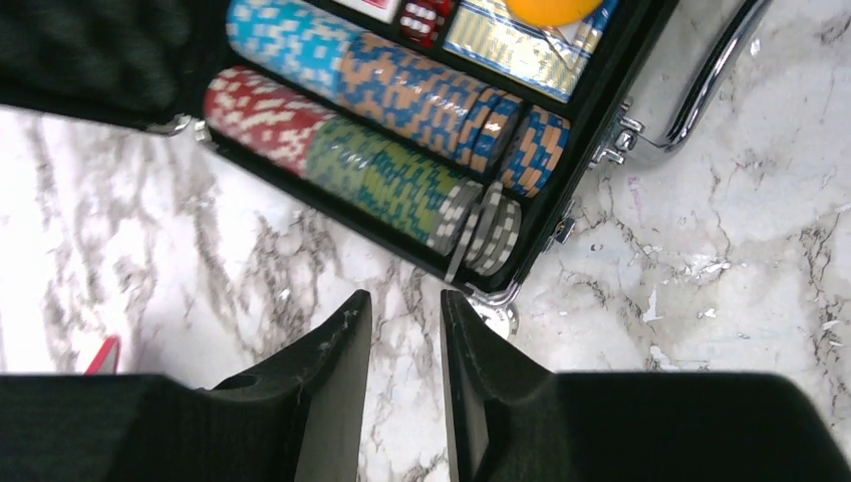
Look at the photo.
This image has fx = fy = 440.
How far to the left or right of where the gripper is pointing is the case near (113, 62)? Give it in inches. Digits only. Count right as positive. -5.9
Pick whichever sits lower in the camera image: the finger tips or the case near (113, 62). the finger tips
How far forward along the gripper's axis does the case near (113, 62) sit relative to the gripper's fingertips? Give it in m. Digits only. 0.129
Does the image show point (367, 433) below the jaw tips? yes
